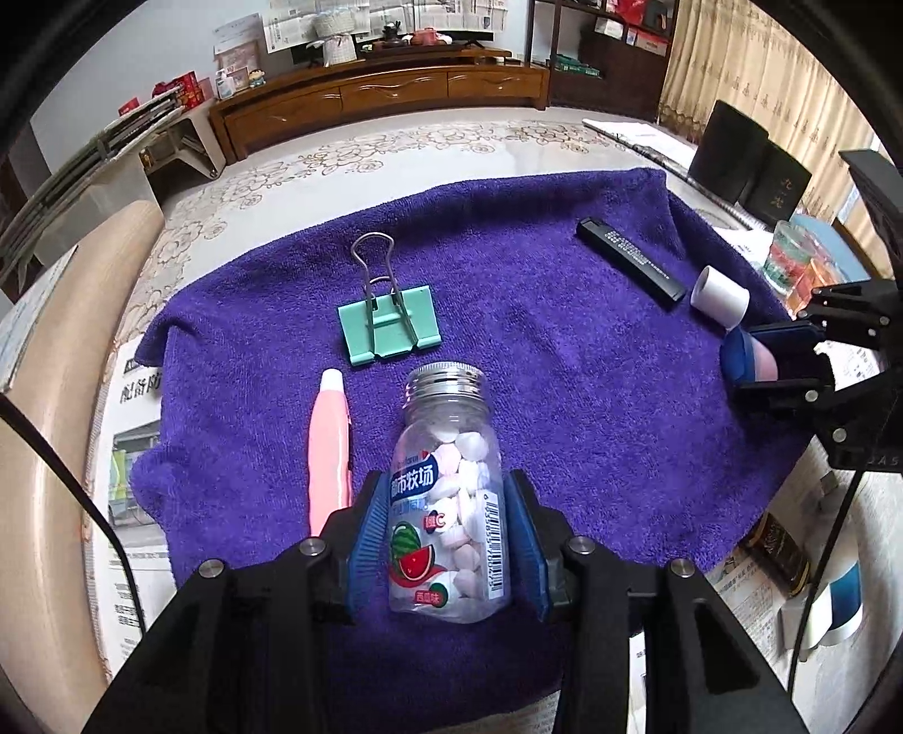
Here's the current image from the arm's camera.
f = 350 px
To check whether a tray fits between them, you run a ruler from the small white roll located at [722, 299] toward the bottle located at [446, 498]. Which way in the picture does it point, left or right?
Left.
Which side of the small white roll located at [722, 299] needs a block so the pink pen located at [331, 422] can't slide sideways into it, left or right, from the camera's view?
Left.
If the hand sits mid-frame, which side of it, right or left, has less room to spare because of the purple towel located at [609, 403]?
Right.
